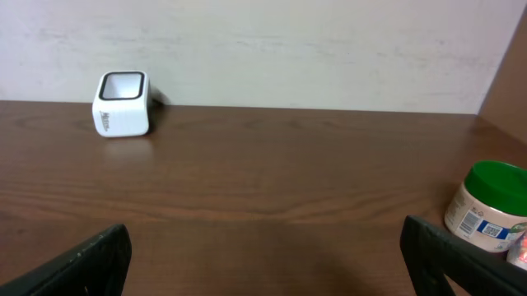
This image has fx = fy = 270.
Distance between end-effector fingertips and the jar seen at 486,205?
a) 11.3 inches b) 7.2 inches
a
Figure out the distance from the fingertips to the scanner seen at 123,104.
a) 17.1 inches b) 11.7 inches
a
